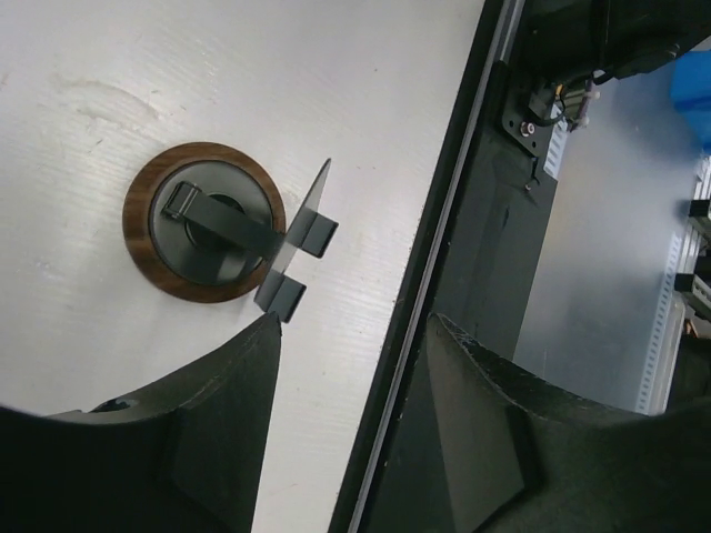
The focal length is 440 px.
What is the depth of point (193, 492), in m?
0.07
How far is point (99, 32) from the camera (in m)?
0.22
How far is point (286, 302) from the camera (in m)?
0.25
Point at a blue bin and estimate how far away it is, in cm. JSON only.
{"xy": [692, 77], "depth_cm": 60.4}
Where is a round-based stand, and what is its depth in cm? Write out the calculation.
Location: (189, 261)
Edges: (170, 294), (233, 149)
Size in pixels = √((233 − 170)² + (294 − 149)²) = 158 px
Real size ≈ 9.2 cm
Distance = focal length × real size ÷ size in pixels = 440 × 9.2 ÷ 158 = 25.6 cm
